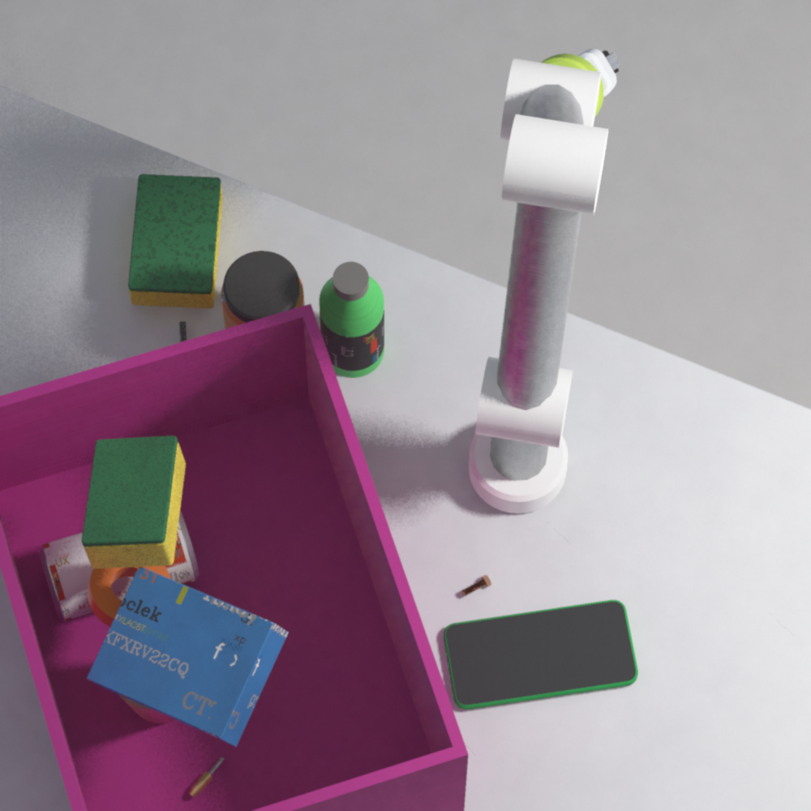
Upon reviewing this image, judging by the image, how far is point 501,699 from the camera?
2.489m

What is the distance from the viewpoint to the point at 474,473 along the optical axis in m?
2.542

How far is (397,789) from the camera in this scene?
2328mm

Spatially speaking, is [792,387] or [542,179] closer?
[542,179]

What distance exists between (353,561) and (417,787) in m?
0.265

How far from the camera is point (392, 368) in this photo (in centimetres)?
261.5

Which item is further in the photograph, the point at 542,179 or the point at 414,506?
the point at 414,506

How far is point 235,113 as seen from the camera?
3.515m

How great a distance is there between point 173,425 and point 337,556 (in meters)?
0.180

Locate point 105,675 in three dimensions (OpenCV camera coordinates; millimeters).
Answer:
(-236, 212, 2372)

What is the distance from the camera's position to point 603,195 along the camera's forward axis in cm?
347.4

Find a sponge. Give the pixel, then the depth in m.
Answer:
[175,241], 2.622 m

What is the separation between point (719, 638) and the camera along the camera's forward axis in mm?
2519

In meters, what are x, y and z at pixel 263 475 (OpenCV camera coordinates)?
(-0.122, 0.060, 2.572)

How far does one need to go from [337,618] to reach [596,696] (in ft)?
0.740

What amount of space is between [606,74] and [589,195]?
0.286 m

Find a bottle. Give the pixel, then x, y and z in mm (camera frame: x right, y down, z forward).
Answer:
(353, 320), at (-44, -71, 2512)

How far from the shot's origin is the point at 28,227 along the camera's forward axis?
2.667 meters

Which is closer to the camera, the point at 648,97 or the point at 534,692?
the point at 534,692
